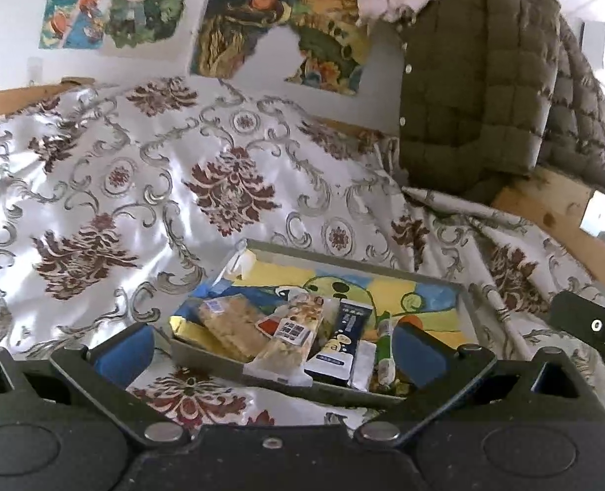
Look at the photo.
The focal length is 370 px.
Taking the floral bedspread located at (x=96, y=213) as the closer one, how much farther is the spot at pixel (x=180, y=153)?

12.5 cm.

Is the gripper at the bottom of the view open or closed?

The gripper is open, with its two fingers spread apart.

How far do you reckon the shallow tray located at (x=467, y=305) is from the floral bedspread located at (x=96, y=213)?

58.1 cm.

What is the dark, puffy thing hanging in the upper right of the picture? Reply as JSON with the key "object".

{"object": "quilted jacket"}

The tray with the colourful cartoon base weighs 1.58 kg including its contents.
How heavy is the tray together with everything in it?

The tray and its contents weigh 1.58 kg.

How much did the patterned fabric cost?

Can't tell from the photo.

